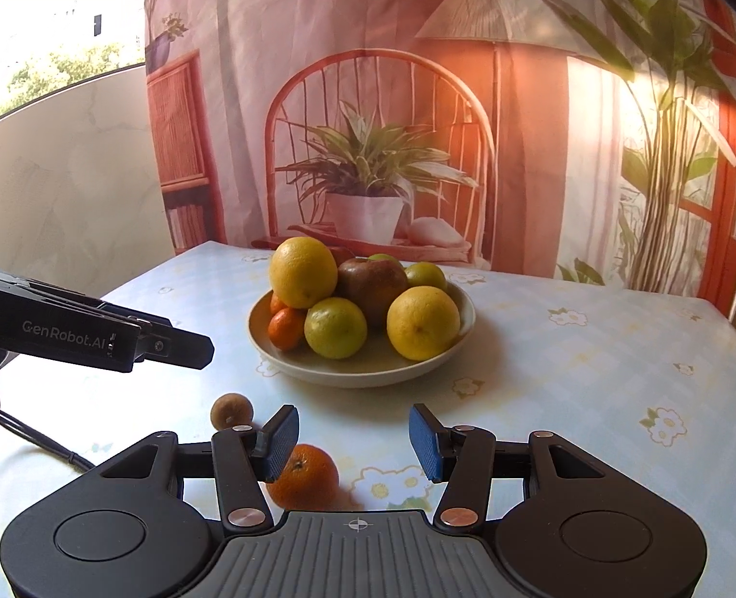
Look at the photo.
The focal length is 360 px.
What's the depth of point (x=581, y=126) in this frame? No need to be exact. 0.42 m.
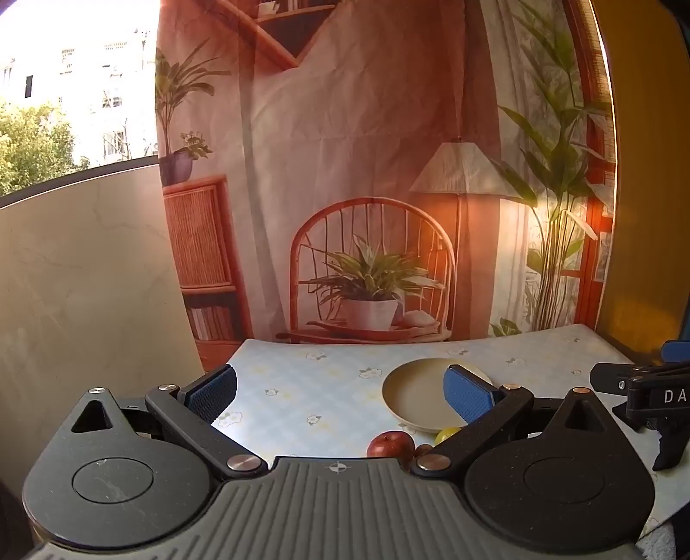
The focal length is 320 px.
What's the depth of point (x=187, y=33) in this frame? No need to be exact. 0.51 m.
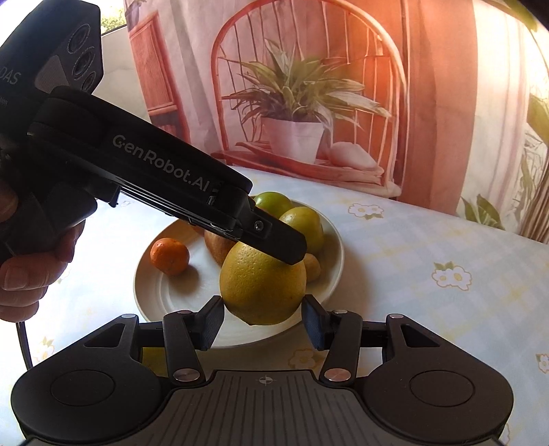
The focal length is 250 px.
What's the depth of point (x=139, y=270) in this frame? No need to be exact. 0.23 m.
